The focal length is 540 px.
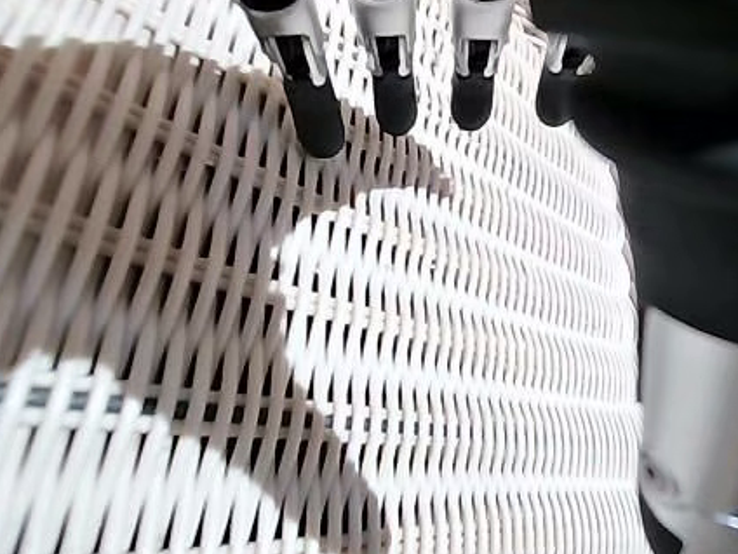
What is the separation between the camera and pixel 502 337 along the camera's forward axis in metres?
0.190

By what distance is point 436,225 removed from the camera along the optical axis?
0.594 ft

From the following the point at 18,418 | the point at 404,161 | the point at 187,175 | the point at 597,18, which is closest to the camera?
the point at 597,18

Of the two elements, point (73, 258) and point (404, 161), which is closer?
point (73, 258)

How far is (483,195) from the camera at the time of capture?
20.2 cm

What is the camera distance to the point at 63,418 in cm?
9.8

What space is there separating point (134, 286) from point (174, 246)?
0.041 feet

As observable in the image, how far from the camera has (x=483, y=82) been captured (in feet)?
0.474

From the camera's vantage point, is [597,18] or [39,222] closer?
[597,18]

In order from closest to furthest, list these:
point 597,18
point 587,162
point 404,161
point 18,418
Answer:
point 597,18 → point 18,418 → point 404,161 → point 587,162

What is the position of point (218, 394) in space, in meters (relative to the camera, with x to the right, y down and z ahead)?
(-0.031, 0.025, 0.117)

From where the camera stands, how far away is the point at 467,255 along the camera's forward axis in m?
0.188

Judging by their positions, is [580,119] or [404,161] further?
[404,161]

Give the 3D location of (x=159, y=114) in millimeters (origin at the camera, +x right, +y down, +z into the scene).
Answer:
(-46, -36, 123)

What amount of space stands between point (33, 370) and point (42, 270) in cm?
1.8

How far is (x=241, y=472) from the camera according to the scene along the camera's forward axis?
11.7cm

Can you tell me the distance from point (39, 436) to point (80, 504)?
0.014 meters

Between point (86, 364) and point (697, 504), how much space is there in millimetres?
102

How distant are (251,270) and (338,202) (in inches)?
1.45

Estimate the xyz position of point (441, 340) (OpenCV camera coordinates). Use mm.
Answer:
(23, 20, 171)

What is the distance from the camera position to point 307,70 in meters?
0.124

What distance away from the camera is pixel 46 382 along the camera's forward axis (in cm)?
9.8

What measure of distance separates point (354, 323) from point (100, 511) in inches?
2.84
